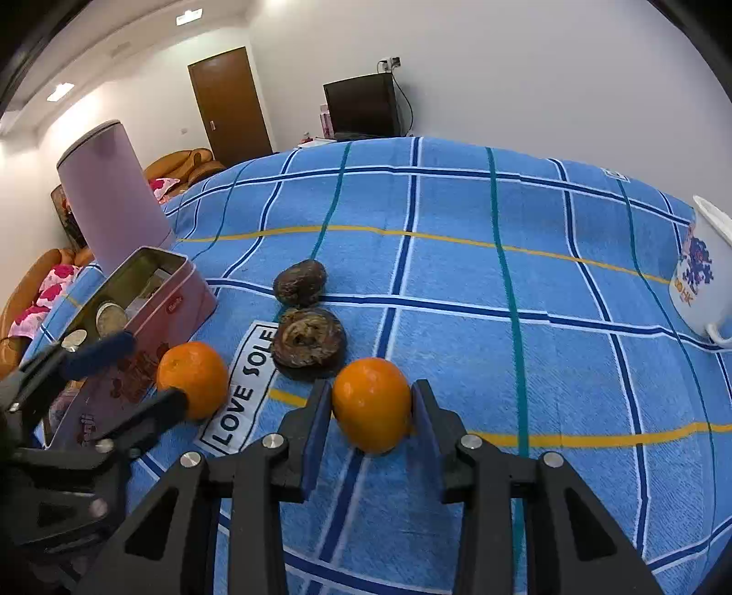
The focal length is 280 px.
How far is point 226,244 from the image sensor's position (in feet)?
0.925

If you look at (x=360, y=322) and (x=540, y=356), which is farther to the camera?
(x=360, y=322)

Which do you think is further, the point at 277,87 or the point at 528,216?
the point at 277,87

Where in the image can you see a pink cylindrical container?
[115,202]

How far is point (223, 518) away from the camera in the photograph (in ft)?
0.314

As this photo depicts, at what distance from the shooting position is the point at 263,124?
3254mm

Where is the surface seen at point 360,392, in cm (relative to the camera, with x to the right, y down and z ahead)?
(-0.4, 3.0, 10.6)

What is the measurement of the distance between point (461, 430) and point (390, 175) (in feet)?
0.810

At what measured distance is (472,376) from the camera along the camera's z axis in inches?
5.37

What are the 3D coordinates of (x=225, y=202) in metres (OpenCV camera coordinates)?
(-0.187, -0.146, 0.308)

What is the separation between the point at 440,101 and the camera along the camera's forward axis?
3.735ft

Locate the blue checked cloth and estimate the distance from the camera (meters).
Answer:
(458, 275), 0.190 meters

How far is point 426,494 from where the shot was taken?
10.1 cm

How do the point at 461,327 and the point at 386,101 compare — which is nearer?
the point at 461,327

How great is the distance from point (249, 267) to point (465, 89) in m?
1.418

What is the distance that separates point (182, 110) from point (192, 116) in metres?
0.198

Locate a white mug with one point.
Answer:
[705,284]

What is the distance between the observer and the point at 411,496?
0.333 feet

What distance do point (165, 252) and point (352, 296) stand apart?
179mm

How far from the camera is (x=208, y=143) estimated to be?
2.973 meters
